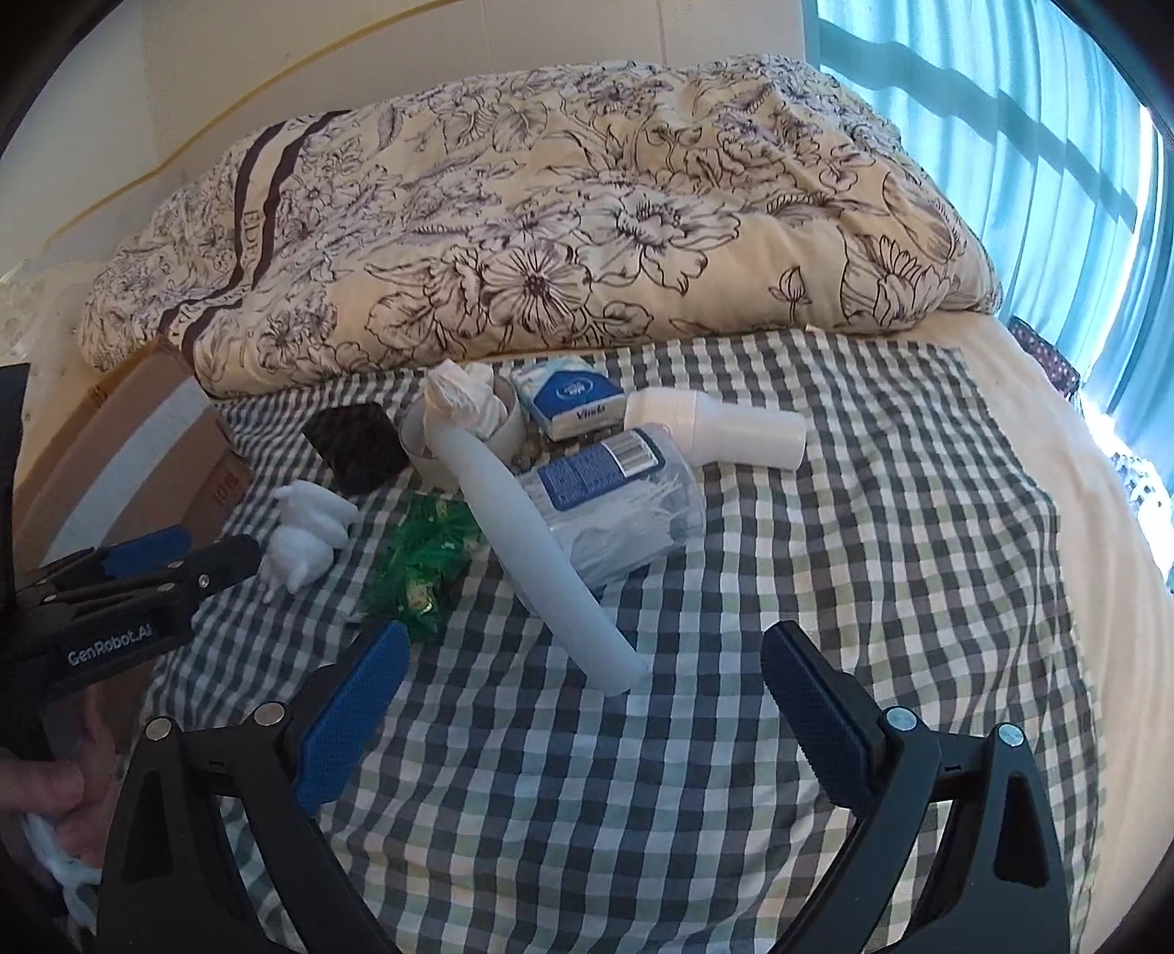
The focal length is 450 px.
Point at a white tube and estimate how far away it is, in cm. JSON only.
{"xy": [511, 525], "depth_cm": 16.6}
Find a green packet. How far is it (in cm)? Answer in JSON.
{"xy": [425, 551], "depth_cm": 21.4}
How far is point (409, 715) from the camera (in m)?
0.178
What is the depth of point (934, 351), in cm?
26.9
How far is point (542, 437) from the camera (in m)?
0.283
